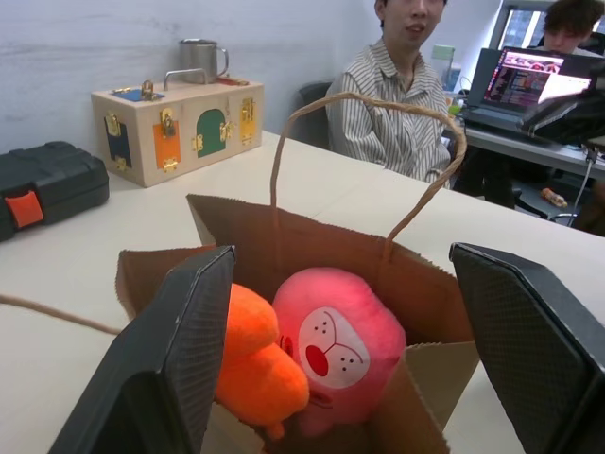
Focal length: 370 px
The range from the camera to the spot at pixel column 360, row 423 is 27.2 centimeters.
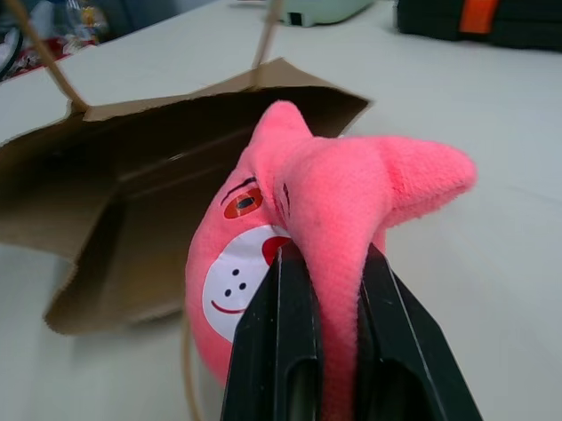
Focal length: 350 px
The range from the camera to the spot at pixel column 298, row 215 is 7.8 centimeters.
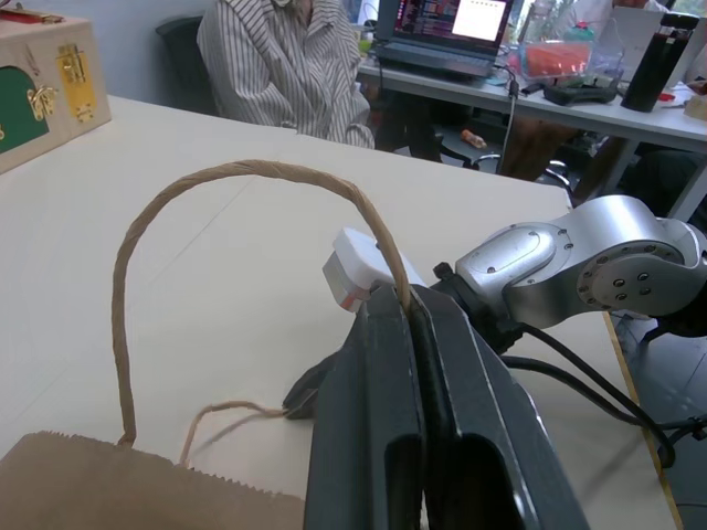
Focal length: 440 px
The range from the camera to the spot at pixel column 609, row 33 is 114.5 centimeters.
